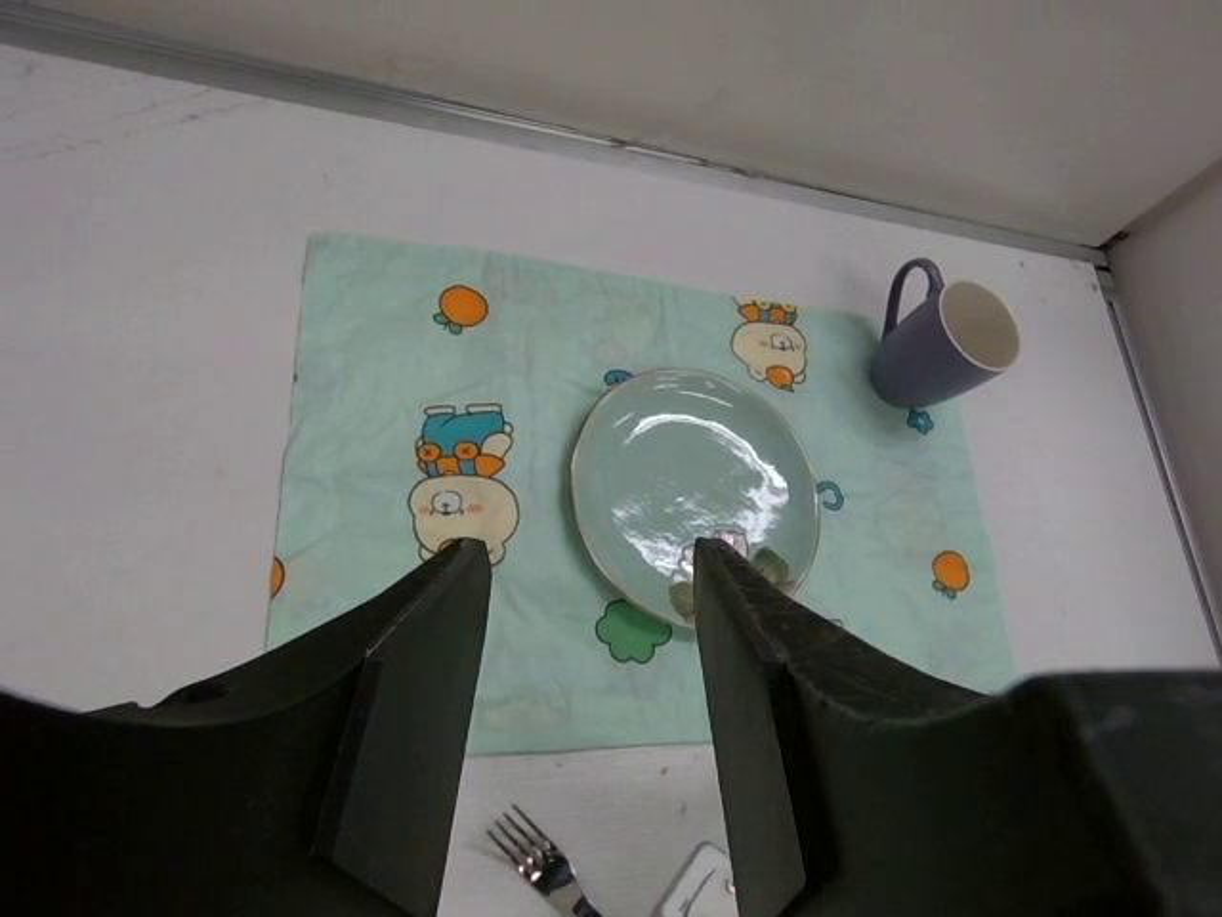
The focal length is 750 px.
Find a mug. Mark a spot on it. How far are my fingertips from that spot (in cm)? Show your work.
Where the fingertips would meet: at (587, 551), depth ~ 14.9 cm
Mug: at (957, 342), depth ~ 62.4 cm
Ahead = object depth - fingertip depth = 62.4 - 14.9 = 47.5 cm
Right of the fingertips ~ 29.2 cm
Down from the fingertips ~ -12.2 cm
Distance = sqrt(ahead**2 + right**2 + down**2) = sqrt(47.5**2 + 29.2**2 + (-12.2)**2) = 57.1 cm
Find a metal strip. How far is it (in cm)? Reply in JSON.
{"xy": [155, 58], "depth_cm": 53.5}
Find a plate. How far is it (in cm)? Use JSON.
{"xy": [684, 457], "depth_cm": 56.4}
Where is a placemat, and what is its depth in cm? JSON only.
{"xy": [455, 363], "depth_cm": 53.2}
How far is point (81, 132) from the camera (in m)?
0.498
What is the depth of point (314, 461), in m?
0.477
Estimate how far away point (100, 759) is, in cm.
4.3
